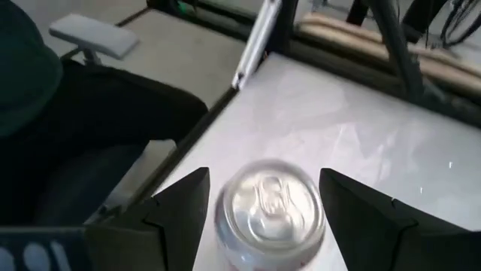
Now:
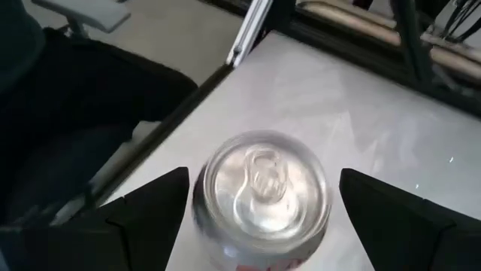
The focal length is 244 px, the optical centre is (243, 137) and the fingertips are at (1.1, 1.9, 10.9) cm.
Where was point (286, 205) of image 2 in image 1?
[290, 219]
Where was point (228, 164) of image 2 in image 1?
[242, 188]
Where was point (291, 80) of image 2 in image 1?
[293, 99]
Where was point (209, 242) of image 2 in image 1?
[229, 250]
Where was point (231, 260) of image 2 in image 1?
[247, 264]
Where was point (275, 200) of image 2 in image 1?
[281, 216]
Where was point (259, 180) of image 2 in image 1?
[267, 201]
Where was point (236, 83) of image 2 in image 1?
[242, 104]
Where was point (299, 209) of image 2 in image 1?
[300, 222]
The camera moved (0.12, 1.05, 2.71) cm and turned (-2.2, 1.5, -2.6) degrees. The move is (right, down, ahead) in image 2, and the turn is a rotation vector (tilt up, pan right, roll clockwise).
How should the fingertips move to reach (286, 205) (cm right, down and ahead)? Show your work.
Match in image 1: (290, 219)
Lens distortion: small
Without the rotation = (290, 219) rotated by (2.2, -1.5, 2.6) degrees = (279, 210)
Disparity in x = 279 − 286 = -7 px, too small to triangulate
Depth by eye ≈ 9.8 cm
Right of the camera = (x − centre x) × depth ÷ focal length = (286 − 243) × 9.8 ÷ 244 = 1.7 cm
Down from the camera = (y − centre y) × depth ÷ focal length = (205 − 137) × 9.8 ÷ 244 = 2.7 cm
Offset = (right, down, depth) − fingertips = (1.7, 2.7, 9.8) − (1.1, 1.9, 10.9) = (0.6, 0.8, -1.1) cm
Would closing now pinch that exact spot? yes
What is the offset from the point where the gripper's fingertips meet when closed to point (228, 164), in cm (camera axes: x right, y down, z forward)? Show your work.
Match in image 1: (242, 188)
Lens distortion: small
Without the rotation = (242, 188) rotated by (2.2, -1.5, 2.6) degrees = (234, 178)
Disparity in y = 178 − 164 = 14 px
Pixels from centre = 178 − 137 = 41 px
Depth = (focal length × move down − pixels from centre × move ahead) ÷ disparity = (244 × 1.05 − 41 × 2.71) ÷ 14 = (256.2 − 111.11) ÷ 14 = 145.09 ÷ 14 = 10.4 cm
Right of the camera = (x − centre x) × depth ÷ focal length = (228 − 243) × 10.4 ÷ 244 = -0.6 cm
Down from the camera = (y − centre y) × depth ÷ focal length = (164 − 137) × 10.4 ÷ 244 = 1.2 cm
Offset = (right, down, depth) − fingertips = (-0.6, 1.2, 10.4) − (1.1, 1.9, 10.9) = (-1.7, -0.7, -0.5) cm
Would closing now pinch that exact spot? yes
